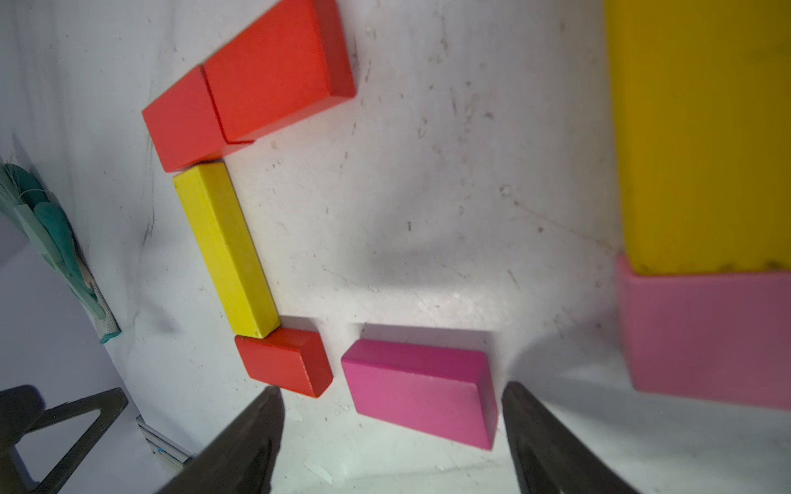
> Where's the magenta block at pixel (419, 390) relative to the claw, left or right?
Right, judging by the image.
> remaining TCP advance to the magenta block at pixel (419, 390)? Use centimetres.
Estimated 0.9 centimetres.
